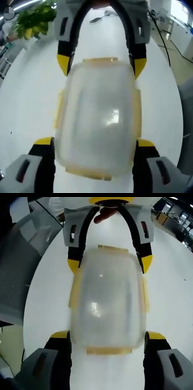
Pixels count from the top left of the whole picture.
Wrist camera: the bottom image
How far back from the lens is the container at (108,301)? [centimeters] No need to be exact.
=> About 16 centimeters.
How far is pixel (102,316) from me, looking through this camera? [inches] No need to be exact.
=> About 6 inches.
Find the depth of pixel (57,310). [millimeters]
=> About 178 millimeters.
